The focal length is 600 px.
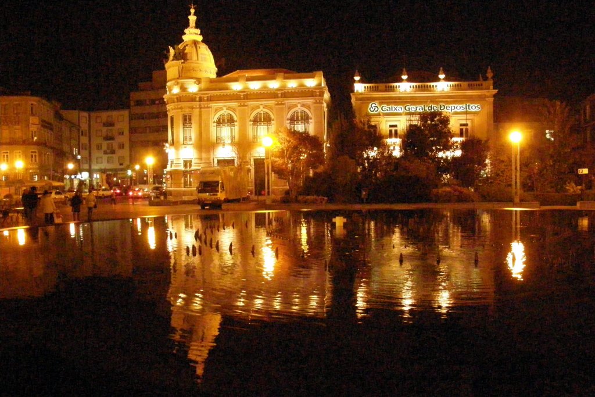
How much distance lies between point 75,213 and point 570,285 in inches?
1037

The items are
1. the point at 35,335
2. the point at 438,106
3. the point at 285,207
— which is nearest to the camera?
the point at 35,335

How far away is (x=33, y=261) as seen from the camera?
14930 mm

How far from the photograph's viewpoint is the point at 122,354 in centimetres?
690

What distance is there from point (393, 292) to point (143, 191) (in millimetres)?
66514

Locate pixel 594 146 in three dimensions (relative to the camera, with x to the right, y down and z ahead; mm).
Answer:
(26024, -4588, 52719)

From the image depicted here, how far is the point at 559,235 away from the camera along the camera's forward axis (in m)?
20.0

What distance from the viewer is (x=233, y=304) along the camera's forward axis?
9461mm

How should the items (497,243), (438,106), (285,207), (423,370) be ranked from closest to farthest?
(423,370), (497,243), (285,207), (438,106)

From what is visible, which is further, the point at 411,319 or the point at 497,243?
the point at 497,243

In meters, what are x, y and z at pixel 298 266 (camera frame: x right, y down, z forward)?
(0.02, 1.51, 13.32)

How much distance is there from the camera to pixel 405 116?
207 feet

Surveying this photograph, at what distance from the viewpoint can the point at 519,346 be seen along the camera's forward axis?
7078mm

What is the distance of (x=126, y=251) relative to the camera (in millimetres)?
16625

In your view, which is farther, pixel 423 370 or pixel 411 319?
pixel 411 319

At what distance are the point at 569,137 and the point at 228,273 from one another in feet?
144

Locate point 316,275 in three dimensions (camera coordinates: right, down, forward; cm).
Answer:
(39, 155, 1217)

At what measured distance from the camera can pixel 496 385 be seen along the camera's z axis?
588 cm

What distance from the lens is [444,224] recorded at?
25.3 meters

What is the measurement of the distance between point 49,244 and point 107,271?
7066 millimetres

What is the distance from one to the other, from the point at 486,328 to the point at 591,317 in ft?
5.49

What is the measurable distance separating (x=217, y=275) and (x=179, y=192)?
5501 centimetres

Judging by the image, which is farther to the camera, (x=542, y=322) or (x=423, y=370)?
(x=542, y=322)
